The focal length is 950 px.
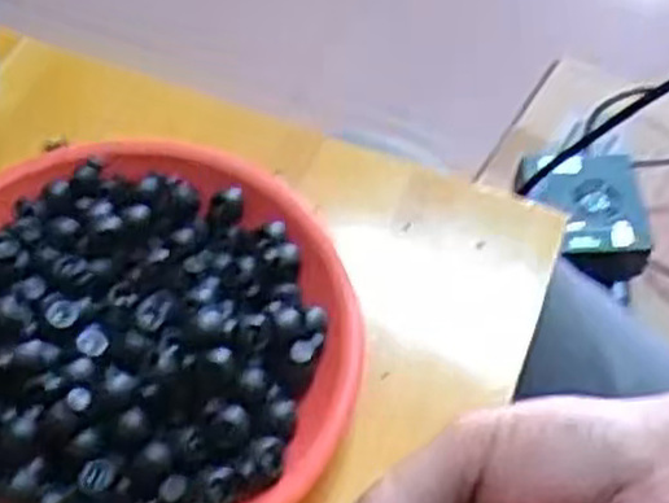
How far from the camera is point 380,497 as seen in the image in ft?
1.020

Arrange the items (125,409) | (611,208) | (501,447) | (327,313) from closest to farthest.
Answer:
(501,447)
(125,409)
(327,313)
(611,208)

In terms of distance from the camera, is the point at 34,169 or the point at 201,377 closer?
the point at 201,377

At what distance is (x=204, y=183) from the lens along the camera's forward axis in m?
0.428

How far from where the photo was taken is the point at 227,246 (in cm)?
41.6

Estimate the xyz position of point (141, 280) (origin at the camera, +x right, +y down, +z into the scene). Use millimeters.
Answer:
(-82, 12, 403)

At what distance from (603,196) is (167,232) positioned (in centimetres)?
33.2

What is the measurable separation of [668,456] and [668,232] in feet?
1.296

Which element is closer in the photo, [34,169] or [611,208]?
[34,169]

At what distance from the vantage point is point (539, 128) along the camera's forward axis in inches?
27.97

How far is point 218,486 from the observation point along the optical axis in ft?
1.131

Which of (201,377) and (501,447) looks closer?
(501,447)

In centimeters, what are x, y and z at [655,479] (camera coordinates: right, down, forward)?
(9.8, 7.0, 30.6)

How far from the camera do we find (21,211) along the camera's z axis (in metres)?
0.406

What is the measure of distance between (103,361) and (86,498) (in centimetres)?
5.5

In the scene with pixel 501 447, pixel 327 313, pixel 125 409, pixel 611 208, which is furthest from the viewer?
pixel 611 208

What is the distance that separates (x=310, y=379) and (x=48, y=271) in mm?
116

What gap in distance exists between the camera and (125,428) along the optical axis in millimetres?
351

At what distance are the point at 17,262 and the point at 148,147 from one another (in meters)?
0.080

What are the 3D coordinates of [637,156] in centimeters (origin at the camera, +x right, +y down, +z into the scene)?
(20.1, -6.4, 65.6)

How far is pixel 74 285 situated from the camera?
38.2cm

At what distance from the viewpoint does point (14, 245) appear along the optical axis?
0.382m

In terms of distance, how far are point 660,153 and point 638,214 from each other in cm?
4.4
